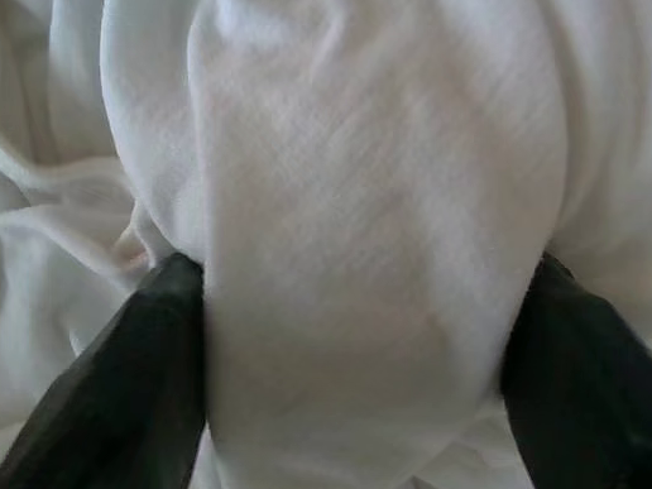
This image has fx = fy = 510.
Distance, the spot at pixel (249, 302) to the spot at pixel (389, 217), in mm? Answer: 24 mm.
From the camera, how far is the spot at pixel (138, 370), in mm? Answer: 62 mm.
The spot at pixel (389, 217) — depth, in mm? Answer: 71 mm.
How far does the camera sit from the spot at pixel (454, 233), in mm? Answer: 72 mm.
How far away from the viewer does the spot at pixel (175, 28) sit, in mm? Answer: 85 mm.
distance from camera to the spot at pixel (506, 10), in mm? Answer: 77 mm.
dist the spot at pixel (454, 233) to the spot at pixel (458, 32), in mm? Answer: 30 mm.
